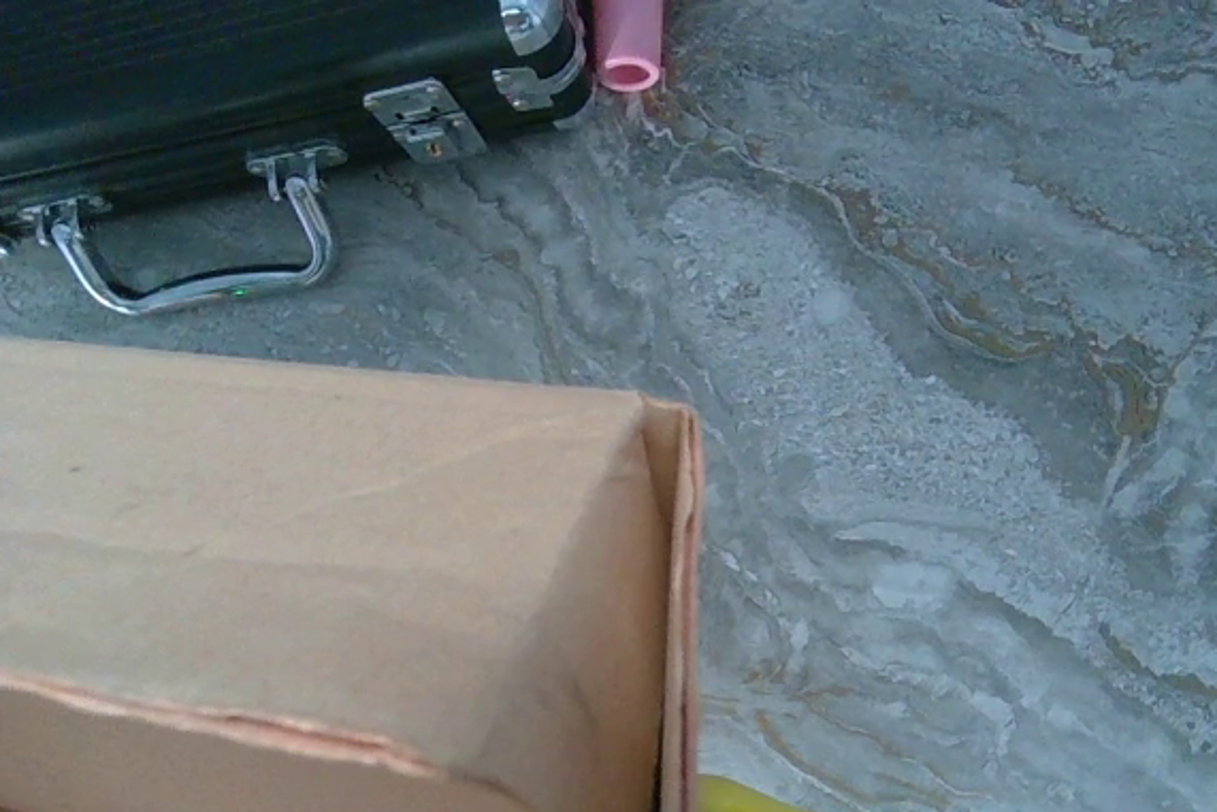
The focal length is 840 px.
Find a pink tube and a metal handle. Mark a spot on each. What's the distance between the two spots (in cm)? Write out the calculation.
Pink tube: pixel (625, 47), depth ≈ 27.0 cm
Metal handle: pixel (56, 222), depth ≈ 29.7 cm
Offset in the image plane ≈ 21.1 cm
Depth offset = 29.7 − 27.0 = 2.7 cm
Straight-line distance = √(offset in the image plane² + depth offset²) = √(21.1² + 2.7²) = 21.3 cm
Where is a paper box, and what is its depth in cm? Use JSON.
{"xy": [303, 623], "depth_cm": 6.5}
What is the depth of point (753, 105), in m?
0.281
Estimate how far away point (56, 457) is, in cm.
8.4
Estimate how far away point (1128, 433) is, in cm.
24.7
